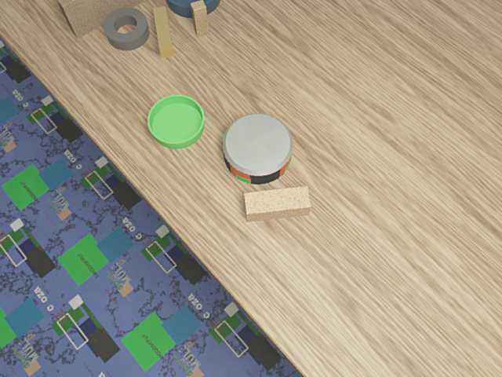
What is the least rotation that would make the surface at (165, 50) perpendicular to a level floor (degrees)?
Roughly 1°.
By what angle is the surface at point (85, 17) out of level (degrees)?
Roughly 90°.
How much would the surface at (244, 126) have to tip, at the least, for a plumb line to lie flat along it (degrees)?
Roughly 90°.
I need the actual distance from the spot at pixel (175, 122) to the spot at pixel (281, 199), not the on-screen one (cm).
Roughly 17.8 cm.
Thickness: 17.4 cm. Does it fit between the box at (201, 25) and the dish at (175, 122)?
No.
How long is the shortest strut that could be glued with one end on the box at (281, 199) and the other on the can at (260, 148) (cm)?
Roughly 1.8 cm.
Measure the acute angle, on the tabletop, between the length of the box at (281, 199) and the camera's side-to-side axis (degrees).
Roughly 7°.
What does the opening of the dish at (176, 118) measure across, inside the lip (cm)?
Roughly 6.7 cm.
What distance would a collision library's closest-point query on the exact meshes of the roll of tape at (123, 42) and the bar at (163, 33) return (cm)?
Roughly 1.1 cm.
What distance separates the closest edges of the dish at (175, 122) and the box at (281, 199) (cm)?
Roughly 10.1 cm.
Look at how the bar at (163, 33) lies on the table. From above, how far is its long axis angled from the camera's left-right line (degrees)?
Roughly 79°.
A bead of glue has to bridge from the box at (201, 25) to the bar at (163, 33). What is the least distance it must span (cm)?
Roughly 3.4 cm.
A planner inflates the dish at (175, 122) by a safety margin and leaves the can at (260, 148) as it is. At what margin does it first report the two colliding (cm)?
Roughly 3.3 cm.
